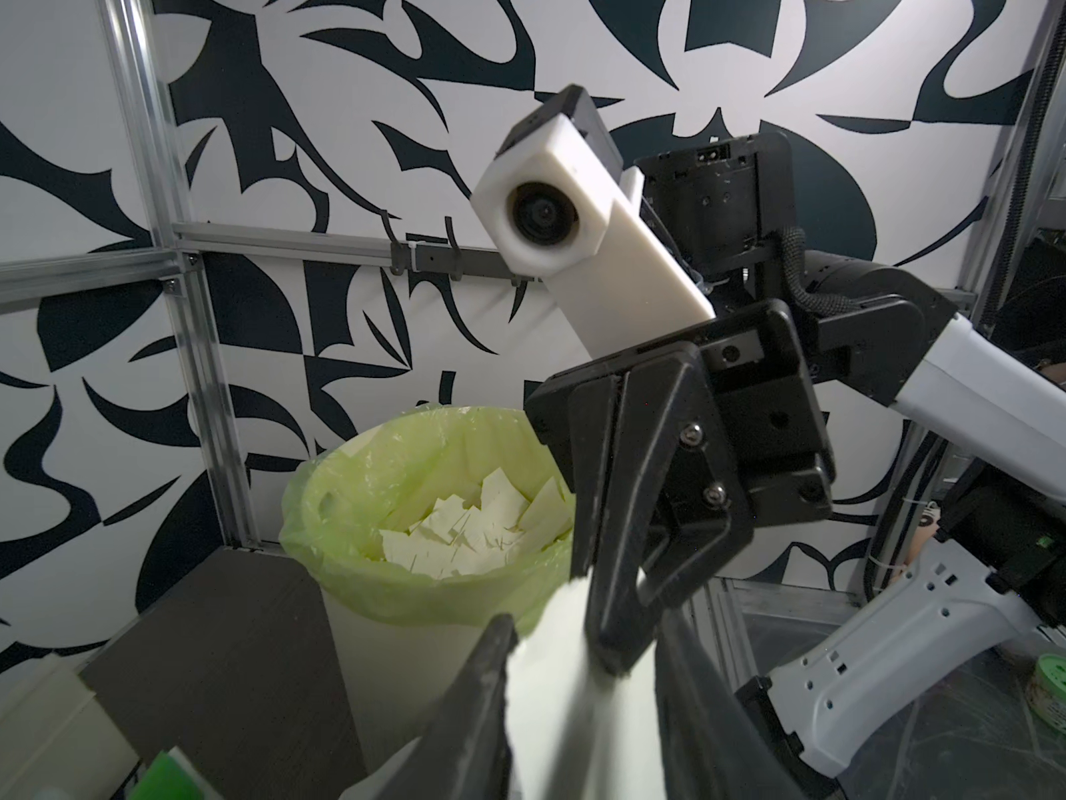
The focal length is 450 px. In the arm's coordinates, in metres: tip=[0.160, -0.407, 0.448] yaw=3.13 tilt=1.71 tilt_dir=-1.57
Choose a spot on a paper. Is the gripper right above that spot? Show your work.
Paper: pixel (555, 707)
Where the gripper would land: (580, 640)
Offset right in the picture ≈ -0.005 m
Offset up in the picture ≈ -0.009 m
Picture right, in the arm's axes = (cos(yaw), sin(yaw)) = (cos(3.13), sin(3.13)) = (-1.000, 0.012)
Picture up, in the arm's axes = (-sin(yaw), cos(yaw)) = (-0.012, -1.000)
Move = offset right * picture right + offset up * picture up = -0.005 * (-1.000, 0.012) + (-0.009) * (-0.012, -1.000) = (0.005, 0.009) m
New position = tip + move = (0.160, -0.407) + (0.005, 0.009) = (0.165, -0.398) m
Length of the move = sqrt(0.005^2 + 0.009^2) = 0.010 m
Lined up (within 0.02 m)? 0.010 < 0.02, so yes
